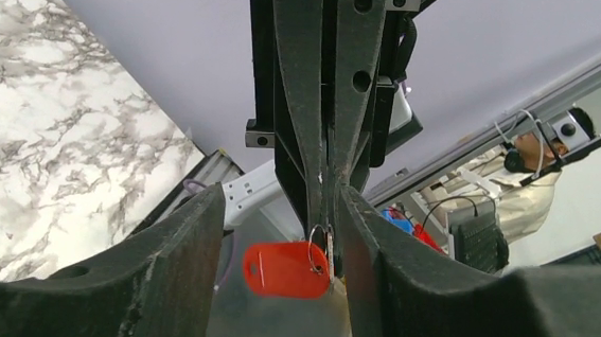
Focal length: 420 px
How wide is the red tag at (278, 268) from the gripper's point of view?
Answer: 0.020 meters
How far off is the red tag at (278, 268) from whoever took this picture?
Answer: 0.160 meters
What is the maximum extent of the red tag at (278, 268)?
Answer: 0.033 meters
